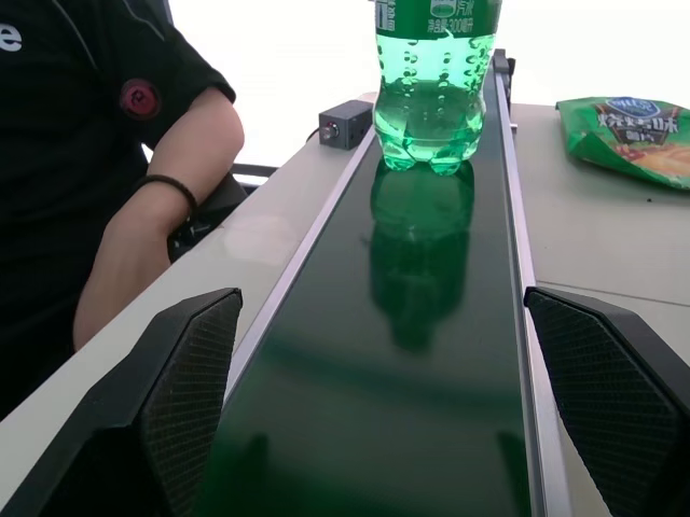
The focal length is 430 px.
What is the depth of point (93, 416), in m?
0.06
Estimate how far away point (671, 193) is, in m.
0.35
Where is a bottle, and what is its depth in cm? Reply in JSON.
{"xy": [435, 42], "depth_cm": 19.8}
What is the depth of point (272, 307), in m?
0.15
